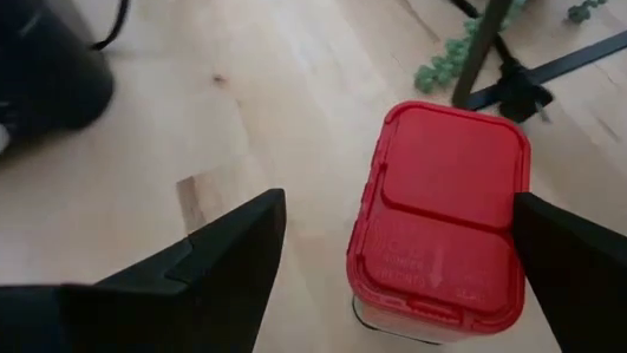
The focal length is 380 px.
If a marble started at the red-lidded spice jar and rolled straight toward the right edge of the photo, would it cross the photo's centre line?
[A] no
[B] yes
A
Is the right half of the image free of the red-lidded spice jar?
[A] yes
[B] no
B
